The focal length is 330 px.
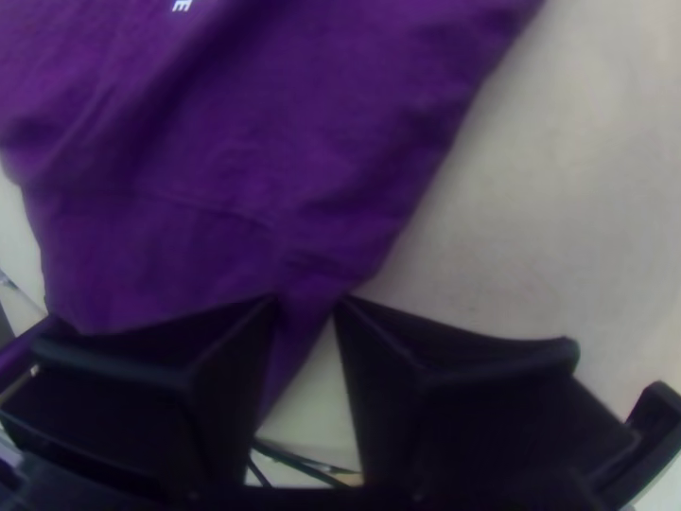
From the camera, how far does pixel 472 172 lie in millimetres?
100

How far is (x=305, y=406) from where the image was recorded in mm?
166

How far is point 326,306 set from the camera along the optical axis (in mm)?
111

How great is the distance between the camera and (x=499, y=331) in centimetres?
12.4

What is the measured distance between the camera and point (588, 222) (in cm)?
9.8

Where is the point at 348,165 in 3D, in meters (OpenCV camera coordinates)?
(0.003, -0.026, 0.093)

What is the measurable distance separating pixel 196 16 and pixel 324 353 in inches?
5.73

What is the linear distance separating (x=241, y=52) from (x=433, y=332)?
0.10 m

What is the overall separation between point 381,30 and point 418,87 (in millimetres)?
21

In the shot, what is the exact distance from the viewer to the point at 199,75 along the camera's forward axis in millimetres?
92

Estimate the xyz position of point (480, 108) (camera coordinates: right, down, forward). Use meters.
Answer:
(0.047, -0.046, 0.091)

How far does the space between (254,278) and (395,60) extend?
3.51 inches

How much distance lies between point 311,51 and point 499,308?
117 mm

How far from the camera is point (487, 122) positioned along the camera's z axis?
9.2cm

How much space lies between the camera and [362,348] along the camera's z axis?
3.05 inches

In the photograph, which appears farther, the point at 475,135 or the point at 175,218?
the point at 175,218

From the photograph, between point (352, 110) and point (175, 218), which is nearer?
point (352, 110)

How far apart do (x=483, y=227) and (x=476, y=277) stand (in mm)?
20

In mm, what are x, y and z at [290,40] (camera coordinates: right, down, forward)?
(-15, -68, 85)

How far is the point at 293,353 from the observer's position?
0.12 m
